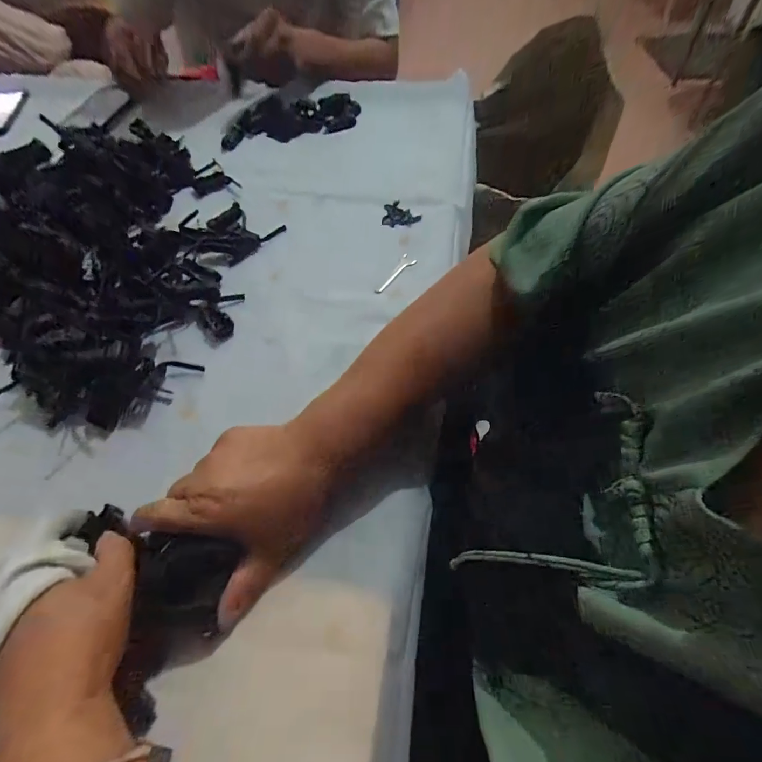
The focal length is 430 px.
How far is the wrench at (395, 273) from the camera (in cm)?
45.2
